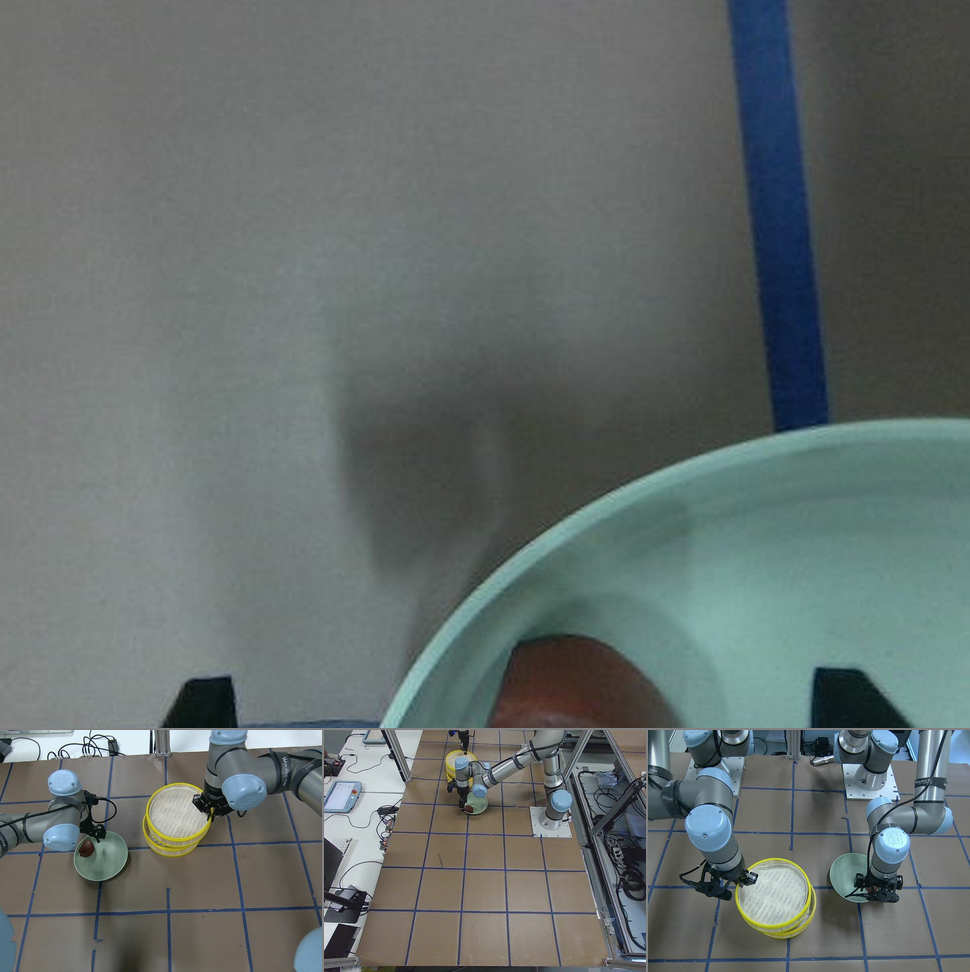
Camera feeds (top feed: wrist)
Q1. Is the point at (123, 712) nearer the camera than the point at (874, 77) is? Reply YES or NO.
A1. NO.

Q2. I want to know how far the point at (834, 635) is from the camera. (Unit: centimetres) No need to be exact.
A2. 18cm.

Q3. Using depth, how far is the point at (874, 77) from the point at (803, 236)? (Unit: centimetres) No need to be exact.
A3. 3cm.

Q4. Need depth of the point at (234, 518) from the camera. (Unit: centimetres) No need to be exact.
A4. 19cm.

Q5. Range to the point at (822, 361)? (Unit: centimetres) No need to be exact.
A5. 17cm.

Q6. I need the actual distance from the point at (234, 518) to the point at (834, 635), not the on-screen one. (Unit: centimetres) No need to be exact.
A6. 12cm.

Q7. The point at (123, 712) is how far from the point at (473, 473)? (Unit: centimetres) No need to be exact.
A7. 10cm.

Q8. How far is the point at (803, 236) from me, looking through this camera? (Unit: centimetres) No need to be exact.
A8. 17cm.

